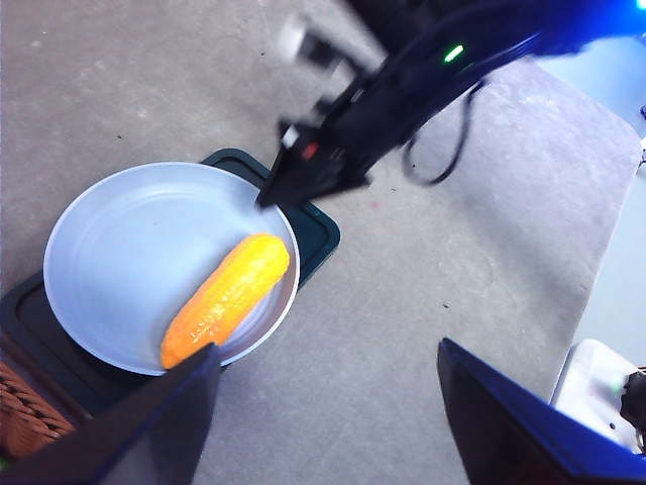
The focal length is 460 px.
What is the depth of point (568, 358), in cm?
47.5
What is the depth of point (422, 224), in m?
0.52
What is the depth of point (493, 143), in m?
0.63
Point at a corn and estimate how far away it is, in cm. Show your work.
Position in the image: (225, 298)
Edges: (164, 366), (280, 238)
Span in the image = sqrt((280 - 164)^2 + (366 - 238)^2) = 173 px
True span ≈ 13.5 cm
Distance = focal length * true span / span in the image = 460 * 13.5 / 173 = 35.9 cm
